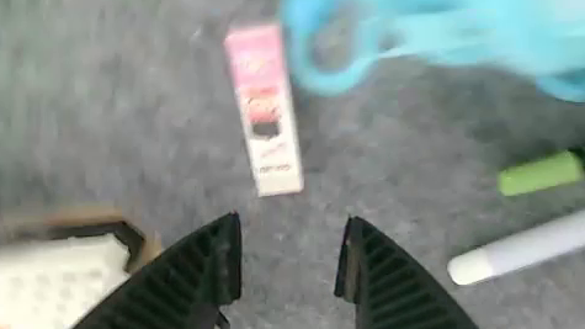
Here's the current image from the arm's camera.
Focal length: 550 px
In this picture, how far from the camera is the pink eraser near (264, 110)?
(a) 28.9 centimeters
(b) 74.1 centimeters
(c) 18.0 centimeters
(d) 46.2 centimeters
(c)
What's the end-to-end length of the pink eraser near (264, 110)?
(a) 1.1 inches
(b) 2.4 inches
(b)
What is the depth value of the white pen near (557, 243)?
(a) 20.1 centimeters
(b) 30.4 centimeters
(a)
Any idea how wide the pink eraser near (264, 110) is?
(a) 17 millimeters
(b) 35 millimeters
(a)
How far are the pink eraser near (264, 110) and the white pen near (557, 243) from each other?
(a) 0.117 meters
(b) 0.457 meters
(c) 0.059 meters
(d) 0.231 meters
(a)
